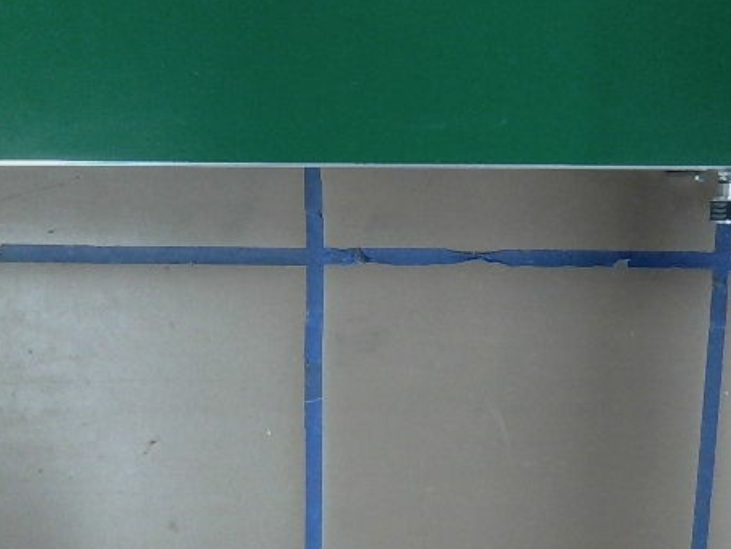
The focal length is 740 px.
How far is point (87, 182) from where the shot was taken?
1.371ft

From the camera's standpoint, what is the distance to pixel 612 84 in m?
0.342

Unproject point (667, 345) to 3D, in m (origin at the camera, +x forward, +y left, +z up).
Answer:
(0.427, -0.177, -0.041)

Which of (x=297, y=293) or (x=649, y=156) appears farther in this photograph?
(x=297, y=293)

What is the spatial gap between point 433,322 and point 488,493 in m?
0.109

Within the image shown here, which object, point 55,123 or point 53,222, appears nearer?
point 55,123

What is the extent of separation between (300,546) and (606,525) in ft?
0.606

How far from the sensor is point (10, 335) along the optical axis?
0.426m

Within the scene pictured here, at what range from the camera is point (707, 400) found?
1.411 feet

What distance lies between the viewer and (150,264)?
0.422 metres

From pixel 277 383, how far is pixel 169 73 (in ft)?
0.590

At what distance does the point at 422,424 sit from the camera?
0.431m

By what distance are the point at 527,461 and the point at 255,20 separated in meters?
0.283

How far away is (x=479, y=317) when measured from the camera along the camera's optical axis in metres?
0.425

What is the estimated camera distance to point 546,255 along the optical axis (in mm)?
421

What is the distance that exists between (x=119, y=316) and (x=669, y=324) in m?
0.315

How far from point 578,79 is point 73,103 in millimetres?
229

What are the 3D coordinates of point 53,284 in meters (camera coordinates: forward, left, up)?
(0.423, 0.173, -0.006)

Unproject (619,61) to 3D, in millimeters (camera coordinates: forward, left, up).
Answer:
(342, -117, 98)

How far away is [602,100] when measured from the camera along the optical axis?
34.3 cm
